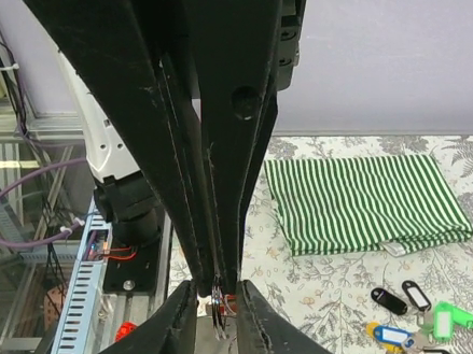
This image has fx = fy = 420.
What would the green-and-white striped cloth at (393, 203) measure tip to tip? 27.1 cm
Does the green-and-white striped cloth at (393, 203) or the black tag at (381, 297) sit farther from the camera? the green-and-white striped cloth
